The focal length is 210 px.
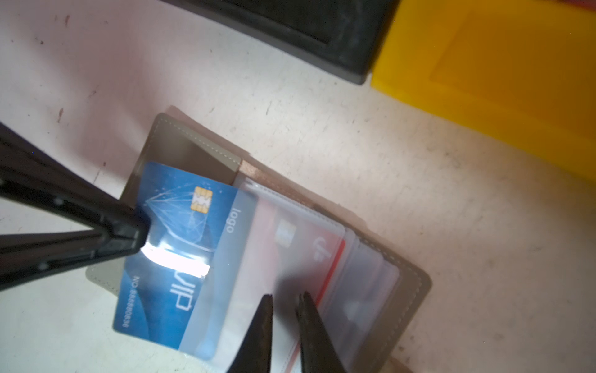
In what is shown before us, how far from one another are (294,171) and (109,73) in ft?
0.465

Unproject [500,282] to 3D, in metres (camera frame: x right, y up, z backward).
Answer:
(0.089, -0.038, -0.087)

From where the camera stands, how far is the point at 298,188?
0.108 m

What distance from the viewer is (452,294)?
0.092m

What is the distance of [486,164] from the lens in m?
0.088

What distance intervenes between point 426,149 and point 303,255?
0.238 ft

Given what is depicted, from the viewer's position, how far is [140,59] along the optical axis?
132 millimetres

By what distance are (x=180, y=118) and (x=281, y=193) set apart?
7.5 centimetres

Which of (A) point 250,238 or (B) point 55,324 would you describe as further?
(B) point 55,324

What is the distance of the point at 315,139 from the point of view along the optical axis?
0.343ft

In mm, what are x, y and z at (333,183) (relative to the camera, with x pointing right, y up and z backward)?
(22, 0, -103)

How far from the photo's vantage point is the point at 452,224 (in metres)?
0.091

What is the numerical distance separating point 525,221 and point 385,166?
0.189 ft

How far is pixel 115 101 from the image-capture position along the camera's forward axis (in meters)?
0.138

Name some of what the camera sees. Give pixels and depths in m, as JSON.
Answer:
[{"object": "red card", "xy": [306, 238], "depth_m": 0.099}, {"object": "card holder", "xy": [410, 291], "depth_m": 0.096}, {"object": "desk", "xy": [354, 145], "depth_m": 0.100}, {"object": "blue card", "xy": [174, 258], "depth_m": 0.106}]

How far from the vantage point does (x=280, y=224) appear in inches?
3.96

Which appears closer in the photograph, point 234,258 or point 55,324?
point 234,258

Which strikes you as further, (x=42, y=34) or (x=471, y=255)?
(x=42, y=34)
